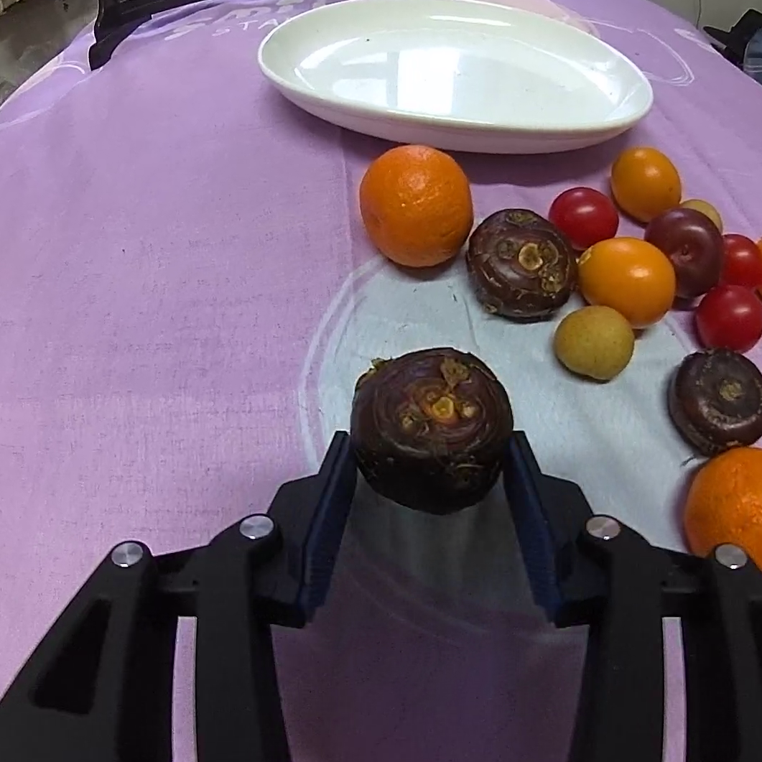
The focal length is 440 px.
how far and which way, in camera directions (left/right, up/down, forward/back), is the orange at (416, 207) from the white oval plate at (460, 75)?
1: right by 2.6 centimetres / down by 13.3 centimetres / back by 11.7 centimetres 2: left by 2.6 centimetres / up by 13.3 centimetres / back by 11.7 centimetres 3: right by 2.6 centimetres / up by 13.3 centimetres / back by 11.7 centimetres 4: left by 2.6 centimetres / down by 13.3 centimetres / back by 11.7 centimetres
4
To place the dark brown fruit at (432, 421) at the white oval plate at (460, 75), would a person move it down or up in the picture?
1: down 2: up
2
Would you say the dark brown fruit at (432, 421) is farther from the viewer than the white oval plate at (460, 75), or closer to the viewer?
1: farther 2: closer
2
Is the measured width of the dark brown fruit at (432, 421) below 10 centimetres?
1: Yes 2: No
1
